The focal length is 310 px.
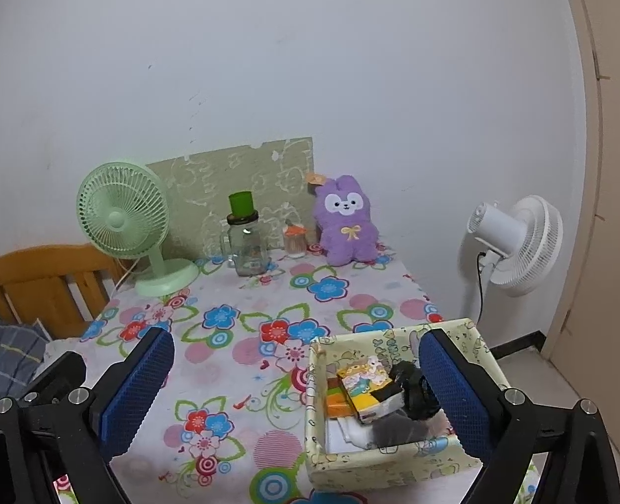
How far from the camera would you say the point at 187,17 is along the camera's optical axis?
0.547 meters

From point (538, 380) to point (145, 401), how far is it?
1525 millimetres

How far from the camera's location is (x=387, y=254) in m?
0.719

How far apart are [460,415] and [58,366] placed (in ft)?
0.549

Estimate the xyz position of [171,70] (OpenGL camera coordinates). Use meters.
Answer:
(-0.341, 0.452, -0.603)

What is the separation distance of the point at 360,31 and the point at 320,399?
0.782 meters

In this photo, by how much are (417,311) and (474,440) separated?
0.471m

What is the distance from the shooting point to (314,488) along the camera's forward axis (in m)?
0.231

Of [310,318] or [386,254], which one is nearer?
[310,318]

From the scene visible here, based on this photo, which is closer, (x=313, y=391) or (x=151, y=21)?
(x=313, y=391)

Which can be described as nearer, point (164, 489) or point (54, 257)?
point (164, 489)

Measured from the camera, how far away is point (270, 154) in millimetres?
726

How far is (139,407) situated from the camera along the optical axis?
0.246 feet

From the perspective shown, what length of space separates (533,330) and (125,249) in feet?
5.277

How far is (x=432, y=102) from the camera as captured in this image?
2.305 feet

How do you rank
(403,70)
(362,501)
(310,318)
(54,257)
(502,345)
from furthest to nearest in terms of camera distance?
1. (502,345)
2. (54,257)
3. (403,70)
4. (310,318)
5. (362,501)

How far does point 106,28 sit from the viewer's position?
512 mm

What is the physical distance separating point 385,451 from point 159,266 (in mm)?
655

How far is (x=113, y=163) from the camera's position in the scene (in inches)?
19.00

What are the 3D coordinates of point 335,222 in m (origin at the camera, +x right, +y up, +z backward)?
(0.058, 0.067, -0.690)

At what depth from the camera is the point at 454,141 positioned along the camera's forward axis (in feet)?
2.468

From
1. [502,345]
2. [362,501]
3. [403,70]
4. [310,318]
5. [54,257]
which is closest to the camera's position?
[362,501]

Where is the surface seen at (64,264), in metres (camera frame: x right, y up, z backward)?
(-0.770, -0.046, -0.732)
